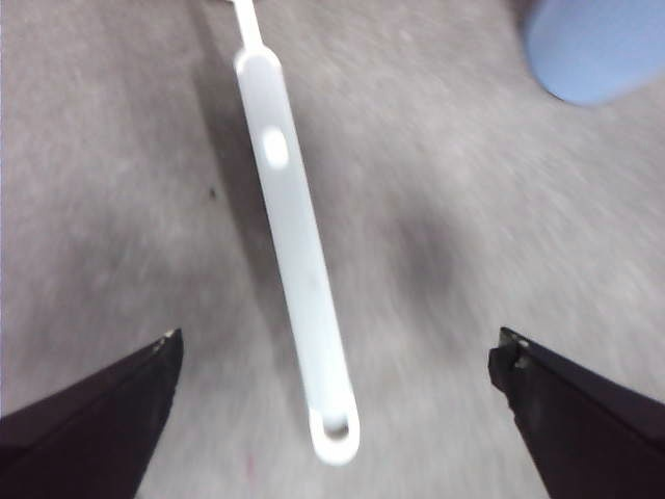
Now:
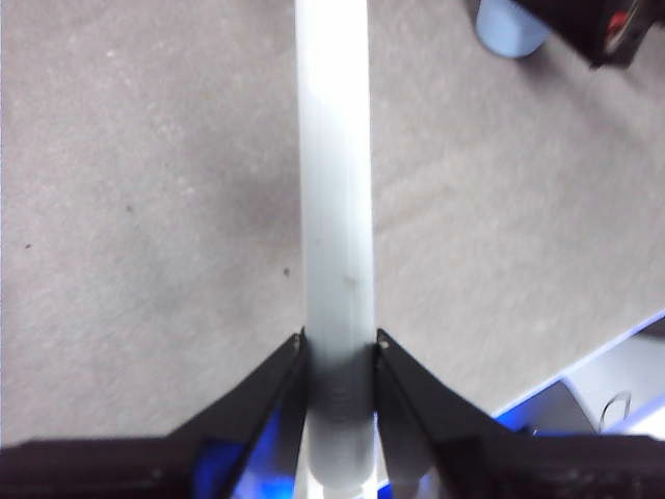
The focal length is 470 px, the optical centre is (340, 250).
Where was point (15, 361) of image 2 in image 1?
out of view
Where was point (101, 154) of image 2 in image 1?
out of view
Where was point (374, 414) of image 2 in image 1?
on the gripper
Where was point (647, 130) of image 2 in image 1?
out of view
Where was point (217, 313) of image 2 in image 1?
out of view
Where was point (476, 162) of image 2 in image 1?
[500, 297]
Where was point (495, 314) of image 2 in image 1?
out of view
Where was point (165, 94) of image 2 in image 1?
out of view
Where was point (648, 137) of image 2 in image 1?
out of view
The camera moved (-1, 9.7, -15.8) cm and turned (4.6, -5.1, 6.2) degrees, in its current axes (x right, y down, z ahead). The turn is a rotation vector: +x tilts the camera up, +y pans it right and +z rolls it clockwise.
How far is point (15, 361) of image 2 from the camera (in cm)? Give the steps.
In image 1: out of view, so can't triangulate
Depth: about 31.4 cm
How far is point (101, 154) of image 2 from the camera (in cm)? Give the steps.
In image 1: out of view, so can't triangulate
Depth: about 35.7 cm
